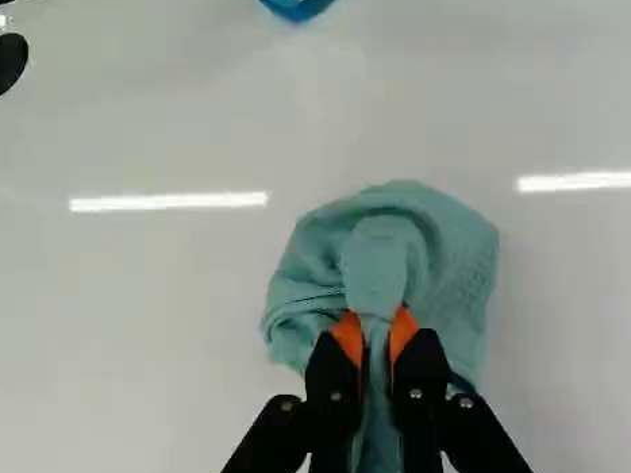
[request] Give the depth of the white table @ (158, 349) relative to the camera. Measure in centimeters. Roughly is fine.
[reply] 29
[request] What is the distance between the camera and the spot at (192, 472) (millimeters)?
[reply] 259
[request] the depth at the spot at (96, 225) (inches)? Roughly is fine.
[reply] 14
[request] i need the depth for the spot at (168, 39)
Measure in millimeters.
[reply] 379
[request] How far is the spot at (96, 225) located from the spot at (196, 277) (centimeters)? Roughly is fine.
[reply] 12
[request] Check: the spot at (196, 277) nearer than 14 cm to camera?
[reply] no
